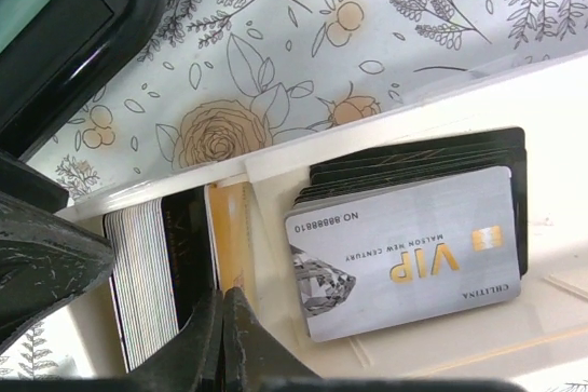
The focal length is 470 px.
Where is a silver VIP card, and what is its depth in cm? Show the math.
Pixel: (405, 253)
Endpoints: (295, 276), (514, 233)
Apparent size = √((514 − 295)² + (276 − 233)²) = 223 px
Physical size ≈ 8.7 cm
Depth = focal length × physical size / apparent size = 470 × 8.7 / 223 = 18.3 cm
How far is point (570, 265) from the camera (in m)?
0.19
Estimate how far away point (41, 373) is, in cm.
21.6
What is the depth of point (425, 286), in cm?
18.5
